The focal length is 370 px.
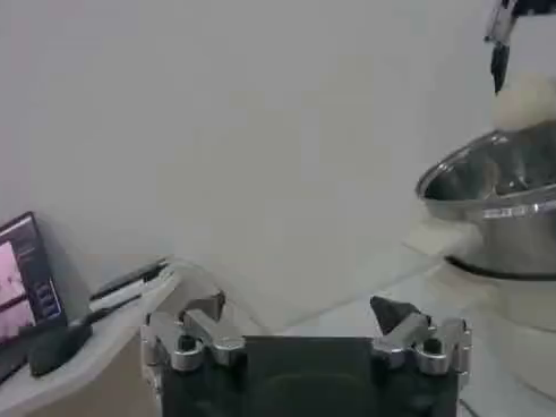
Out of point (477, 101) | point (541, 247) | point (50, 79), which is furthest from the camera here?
point (50, 79)

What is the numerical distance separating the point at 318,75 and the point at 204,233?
380 mm

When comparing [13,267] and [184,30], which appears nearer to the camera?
[184,30]

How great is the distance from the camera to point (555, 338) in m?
0.318

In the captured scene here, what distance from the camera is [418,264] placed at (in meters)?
0.715

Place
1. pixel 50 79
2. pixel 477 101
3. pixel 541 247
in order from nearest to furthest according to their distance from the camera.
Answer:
pixel 541 247
pixel 477 101
pixel 50 79

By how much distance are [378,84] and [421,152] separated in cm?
14.3

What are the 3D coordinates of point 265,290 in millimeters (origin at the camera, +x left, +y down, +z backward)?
(26, 171, -778)

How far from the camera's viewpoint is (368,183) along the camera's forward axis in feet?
2.278

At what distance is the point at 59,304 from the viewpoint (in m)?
0.769

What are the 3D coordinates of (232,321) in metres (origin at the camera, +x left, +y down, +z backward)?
(0.097, 0.243, -0.805)

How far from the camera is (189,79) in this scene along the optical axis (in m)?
0.702

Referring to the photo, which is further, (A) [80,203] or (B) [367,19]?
(A) [80,203]

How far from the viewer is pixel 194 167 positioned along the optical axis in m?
0.739

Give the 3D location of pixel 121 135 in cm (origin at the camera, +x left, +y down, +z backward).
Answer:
(31.2, -14.6, -74.7)

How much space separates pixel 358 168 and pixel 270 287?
30.1 cm

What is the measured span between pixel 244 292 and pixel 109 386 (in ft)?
1.138

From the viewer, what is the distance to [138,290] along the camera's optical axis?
69.9 cm

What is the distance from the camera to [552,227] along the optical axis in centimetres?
26.7

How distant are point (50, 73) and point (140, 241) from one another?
38.0 cm

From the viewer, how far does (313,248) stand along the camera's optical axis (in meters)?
0.741

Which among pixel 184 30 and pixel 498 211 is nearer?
pixel 498 211

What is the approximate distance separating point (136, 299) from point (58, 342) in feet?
0.497
